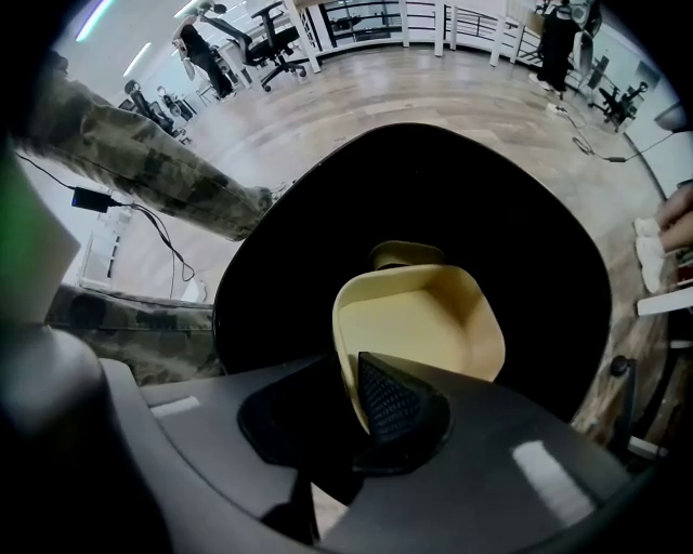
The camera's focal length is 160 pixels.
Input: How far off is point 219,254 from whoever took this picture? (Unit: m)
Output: about 0.469 m
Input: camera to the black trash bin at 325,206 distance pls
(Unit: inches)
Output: about 4.9 in
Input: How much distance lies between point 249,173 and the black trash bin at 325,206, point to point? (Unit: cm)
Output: about 65.7 cm
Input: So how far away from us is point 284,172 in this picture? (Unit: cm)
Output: about 48.5 cm
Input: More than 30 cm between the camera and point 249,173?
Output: yes
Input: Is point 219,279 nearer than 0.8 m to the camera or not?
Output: yes
